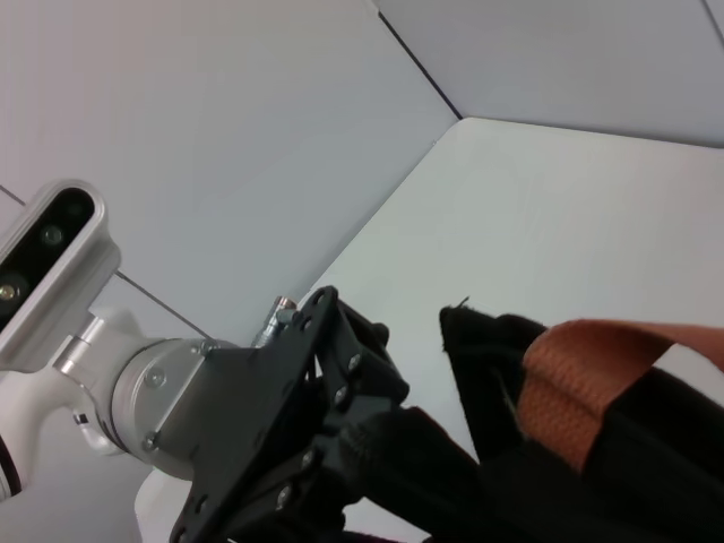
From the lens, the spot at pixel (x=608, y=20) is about 51 cm away.
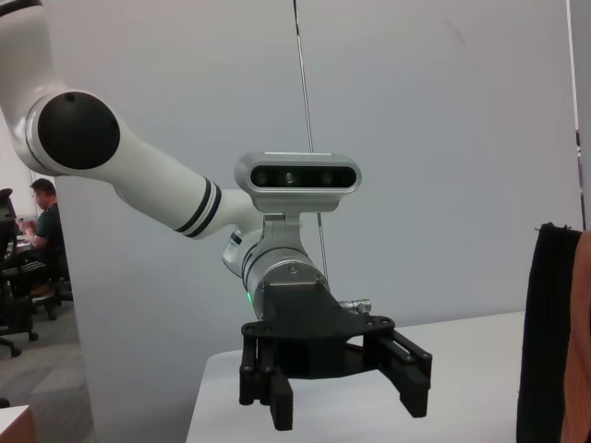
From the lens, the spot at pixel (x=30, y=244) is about 397 cm away.
